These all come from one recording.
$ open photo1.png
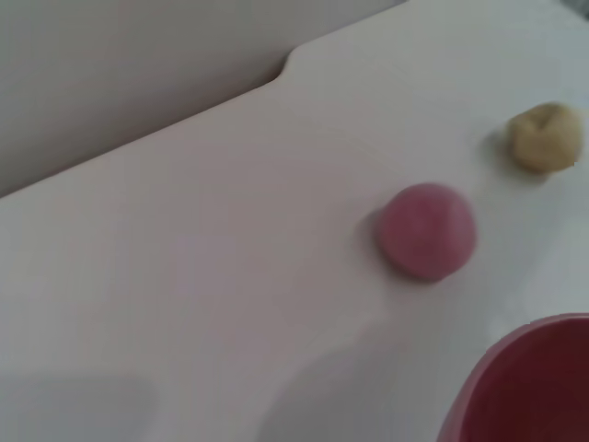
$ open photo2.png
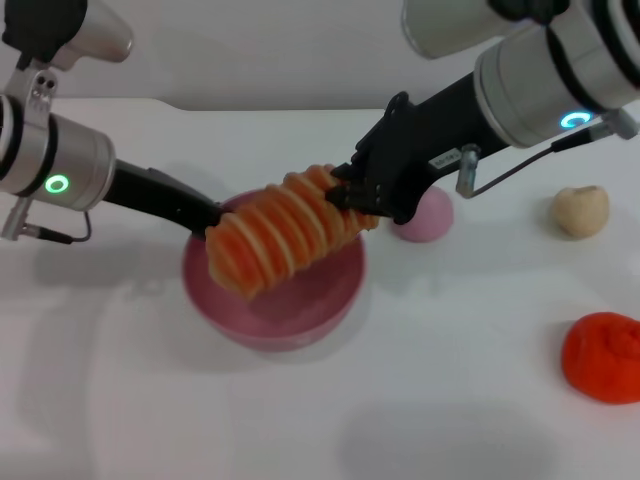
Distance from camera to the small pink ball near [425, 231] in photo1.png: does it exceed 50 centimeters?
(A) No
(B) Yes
(A)
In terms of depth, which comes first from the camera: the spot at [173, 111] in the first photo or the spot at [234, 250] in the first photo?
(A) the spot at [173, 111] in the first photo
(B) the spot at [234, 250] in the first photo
(B)
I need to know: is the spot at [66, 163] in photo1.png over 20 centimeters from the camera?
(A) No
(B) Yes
(B)
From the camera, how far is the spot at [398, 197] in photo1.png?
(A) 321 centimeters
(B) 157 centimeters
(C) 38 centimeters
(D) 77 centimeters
(C)
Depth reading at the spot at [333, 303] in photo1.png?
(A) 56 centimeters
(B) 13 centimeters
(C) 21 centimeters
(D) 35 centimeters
(D)
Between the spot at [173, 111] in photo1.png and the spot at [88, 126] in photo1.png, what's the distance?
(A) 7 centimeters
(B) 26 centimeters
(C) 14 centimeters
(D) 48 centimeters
(A)
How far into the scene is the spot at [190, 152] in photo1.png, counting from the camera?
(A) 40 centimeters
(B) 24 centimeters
(A)
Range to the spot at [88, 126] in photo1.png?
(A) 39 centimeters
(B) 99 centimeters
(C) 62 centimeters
(A)
